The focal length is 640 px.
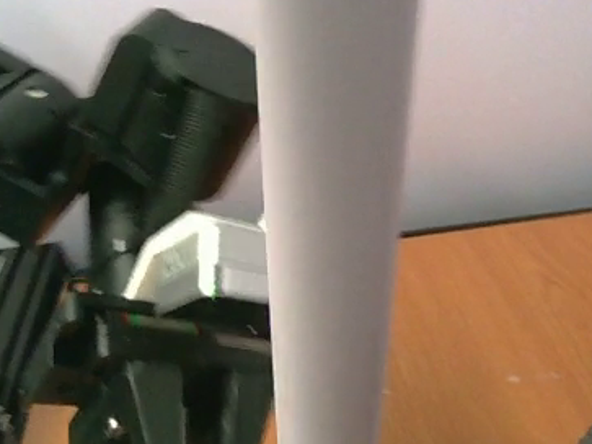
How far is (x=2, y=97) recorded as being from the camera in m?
0.289

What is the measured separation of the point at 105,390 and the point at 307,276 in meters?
0.176

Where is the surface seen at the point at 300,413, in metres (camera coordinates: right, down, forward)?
(0.001, 0.030, 0.100)

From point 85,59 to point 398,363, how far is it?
1.419 feet

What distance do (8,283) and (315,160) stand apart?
2.327 ft

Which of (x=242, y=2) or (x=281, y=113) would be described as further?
(x=242, y=2)

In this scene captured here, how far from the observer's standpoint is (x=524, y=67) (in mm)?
723

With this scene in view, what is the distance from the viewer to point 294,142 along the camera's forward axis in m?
0.072

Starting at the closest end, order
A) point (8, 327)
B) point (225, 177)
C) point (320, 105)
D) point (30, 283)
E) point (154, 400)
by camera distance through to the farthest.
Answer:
point (320, 105), point (154, 400), point (225, 177), point (8, 327), point (30, 283)

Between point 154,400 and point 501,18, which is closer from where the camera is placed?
point 154,400

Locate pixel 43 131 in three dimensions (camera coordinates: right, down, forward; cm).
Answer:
(-11.4, -4.1, 28.7)

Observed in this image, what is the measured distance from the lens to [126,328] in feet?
0.732

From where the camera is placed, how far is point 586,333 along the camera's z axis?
58.0 cm

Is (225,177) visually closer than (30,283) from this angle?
Yes

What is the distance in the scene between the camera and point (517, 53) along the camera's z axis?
714 mm

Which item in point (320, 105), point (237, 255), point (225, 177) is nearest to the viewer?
point (320, 105)

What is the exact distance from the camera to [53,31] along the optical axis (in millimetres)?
634

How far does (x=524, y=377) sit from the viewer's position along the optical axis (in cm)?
54.4

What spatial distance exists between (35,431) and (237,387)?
0.372 m

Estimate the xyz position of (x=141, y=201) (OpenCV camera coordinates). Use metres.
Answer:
(-0.071, -0.009, 0.291)

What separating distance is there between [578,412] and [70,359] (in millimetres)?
428

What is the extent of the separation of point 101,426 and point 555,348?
45.2cm

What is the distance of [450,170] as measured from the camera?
0.786 meters
